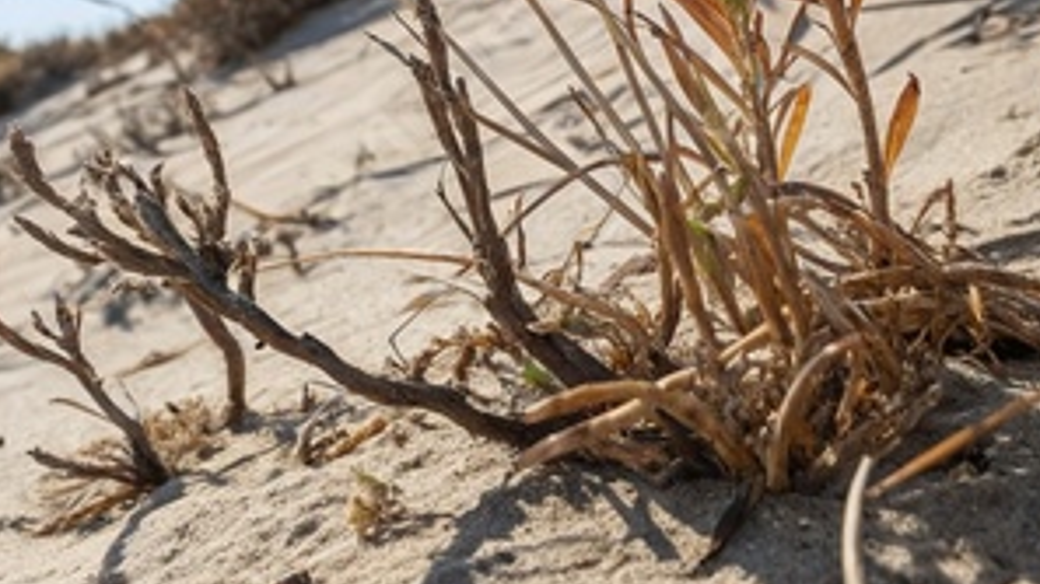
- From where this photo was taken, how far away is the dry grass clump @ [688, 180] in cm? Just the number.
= 66.6
